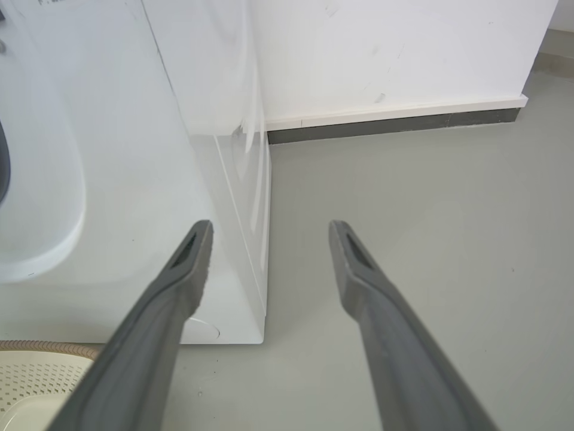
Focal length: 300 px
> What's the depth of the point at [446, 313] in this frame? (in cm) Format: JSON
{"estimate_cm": 48.1}
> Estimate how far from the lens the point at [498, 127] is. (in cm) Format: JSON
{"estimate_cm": 81.5}
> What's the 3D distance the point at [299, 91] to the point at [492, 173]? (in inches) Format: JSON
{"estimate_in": 19.7}
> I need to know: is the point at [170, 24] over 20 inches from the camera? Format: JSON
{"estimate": false}
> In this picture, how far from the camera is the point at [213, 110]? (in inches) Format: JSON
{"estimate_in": 10.6}
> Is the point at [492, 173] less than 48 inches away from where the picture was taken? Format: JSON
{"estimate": true}
